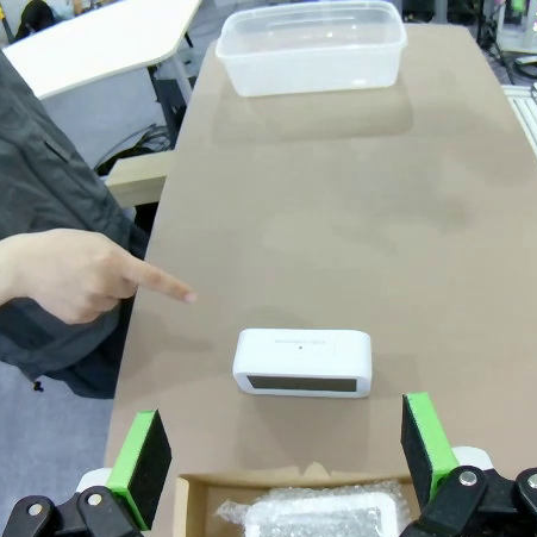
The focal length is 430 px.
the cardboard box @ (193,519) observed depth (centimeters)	34.7
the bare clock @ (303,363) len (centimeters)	13.2
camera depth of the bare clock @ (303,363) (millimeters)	402
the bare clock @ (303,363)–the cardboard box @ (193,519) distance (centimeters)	17.8
